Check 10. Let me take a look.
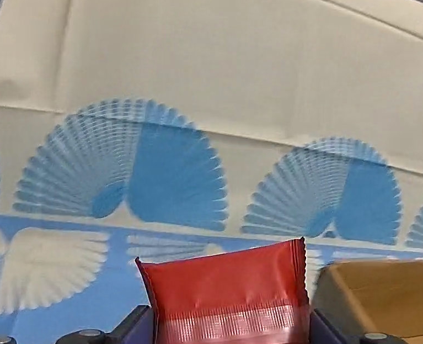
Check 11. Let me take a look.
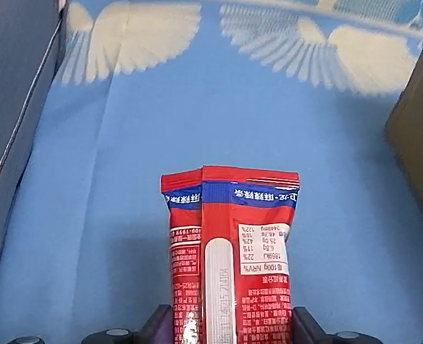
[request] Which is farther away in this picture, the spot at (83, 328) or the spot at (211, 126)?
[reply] spot at (211, 126)
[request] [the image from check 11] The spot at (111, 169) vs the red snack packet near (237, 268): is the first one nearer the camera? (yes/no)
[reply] No.
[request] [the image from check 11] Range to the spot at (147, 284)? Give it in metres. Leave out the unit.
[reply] 0.244
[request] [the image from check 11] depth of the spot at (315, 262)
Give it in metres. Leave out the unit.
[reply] 0.270
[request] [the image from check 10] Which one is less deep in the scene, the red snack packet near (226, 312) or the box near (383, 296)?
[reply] red snack packet
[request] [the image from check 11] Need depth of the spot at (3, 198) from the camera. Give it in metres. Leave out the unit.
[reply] 0.265
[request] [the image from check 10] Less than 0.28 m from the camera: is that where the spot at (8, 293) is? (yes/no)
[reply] No.
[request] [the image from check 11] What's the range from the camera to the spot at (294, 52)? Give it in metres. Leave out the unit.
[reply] 0.476
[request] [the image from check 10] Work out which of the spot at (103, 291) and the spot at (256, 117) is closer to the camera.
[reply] spot at (103, 291)
